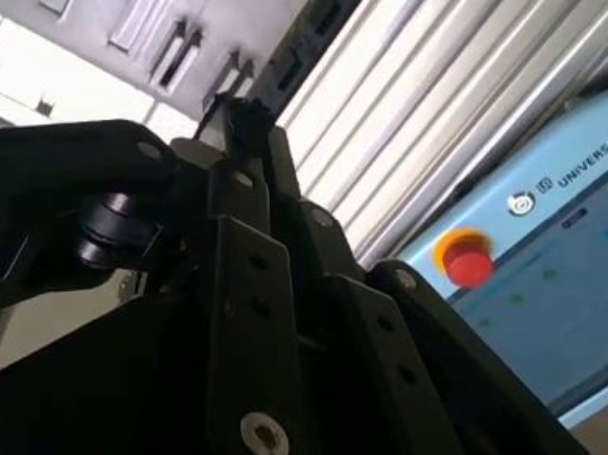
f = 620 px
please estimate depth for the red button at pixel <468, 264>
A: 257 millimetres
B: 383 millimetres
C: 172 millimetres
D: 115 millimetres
B
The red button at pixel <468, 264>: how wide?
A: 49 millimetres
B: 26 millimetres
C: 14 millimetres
B
